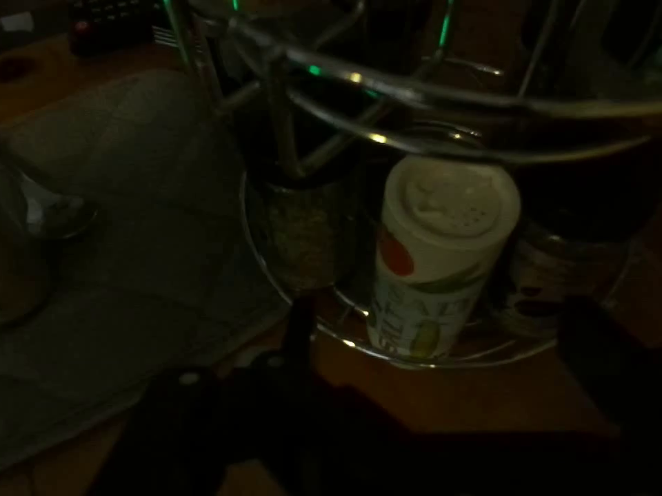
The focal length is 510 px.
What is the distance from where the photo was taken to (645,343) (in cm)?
22.6

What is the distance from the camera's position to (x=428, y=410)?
217 millimetres

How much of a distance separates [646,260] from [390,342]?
0.147 meters

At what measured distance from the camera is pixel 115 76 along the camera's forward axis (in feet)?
1.089

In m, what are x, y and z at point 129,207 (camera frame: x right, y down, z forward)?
(-0.106, -0.022, 0.271)

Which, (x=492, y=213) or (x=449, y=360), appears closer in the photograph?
(x=492, y=213)

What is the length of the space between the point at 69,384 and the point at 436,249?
17.4 cm

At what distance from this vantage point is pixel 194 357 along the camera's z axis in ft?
0.744

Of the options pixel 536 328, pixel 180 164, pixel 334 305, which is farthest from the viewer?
pixel 180 164

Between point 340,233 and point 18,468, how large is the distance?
0.534ft

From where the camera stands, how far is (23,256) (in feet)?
0.732

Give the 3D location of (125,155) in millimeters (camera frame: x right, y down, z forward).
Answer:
(-116, -53, 291)

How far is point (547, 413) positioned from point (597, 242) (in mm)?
93

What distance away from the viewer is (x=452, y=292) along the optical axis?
6.12 inches

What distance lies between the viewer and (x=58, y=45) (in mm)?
357

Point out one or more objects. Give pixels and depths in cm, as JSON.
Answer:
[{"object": "white container", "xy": [436, 262], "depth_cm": 14.3}, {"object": "seasoning rack", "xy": [524, 105], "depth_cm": 8.8}]

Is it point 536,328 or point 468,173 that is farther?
point 536,328

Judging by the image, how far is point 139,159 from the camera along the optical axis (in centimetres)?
28.9
